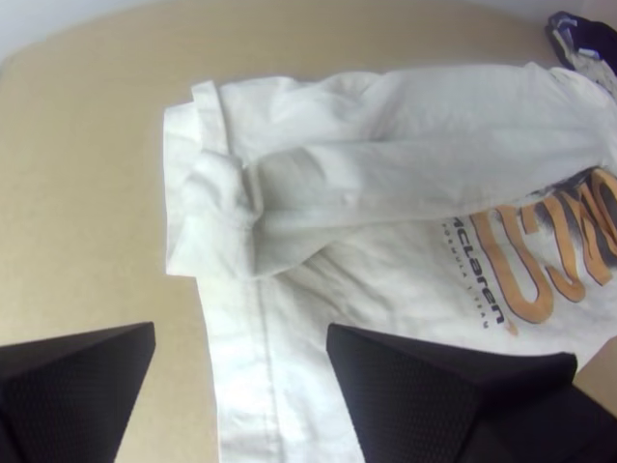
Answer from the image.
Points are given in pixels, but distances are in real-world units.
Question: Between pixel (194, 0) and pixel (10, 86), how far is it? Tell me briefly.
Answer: They're about 263 millimeters apart.

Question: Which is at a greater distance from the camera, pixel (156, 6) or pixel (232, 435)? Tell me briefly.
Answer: It would be pixel (156, 6).

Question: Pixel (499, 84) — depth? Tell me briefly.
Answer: 274 millimeters, roughly.

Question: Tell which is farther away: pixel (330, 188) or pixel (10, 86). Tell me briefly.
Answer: It's pixel (10, 86).

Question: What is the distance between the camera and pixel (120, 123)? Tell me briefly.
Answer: Approximately 230 millimeters.

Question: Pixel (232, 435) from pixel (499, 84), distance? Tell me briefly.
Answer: Close to 368 millimeters.

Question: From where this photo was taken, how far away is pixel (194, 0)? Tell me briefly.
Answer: Approximately 344 millimeters.

